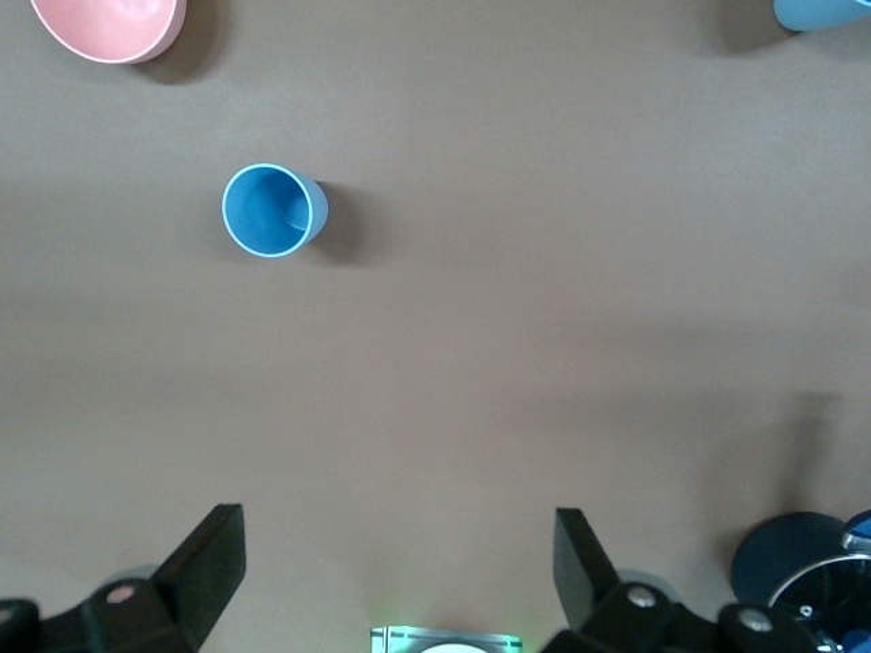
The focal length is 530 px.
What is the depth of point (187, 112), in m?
0.532
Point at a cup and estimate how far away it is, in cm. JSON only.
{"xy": [274, 207], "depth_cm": 53.8}
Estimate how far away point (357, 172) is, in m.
0.539
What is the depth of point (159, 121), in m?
0.535
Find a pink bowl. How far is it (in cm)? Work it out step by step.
Pixel: (104, 30)
Opposite edges: (51, 31), (178, 31)
Size in pixels = 178 - 51 = 127 px
Physical size ≈ 11.3 cm
Distance = focal length × physical size / size in pixels = 530 × 11.3 / 127 = 47.2 cm
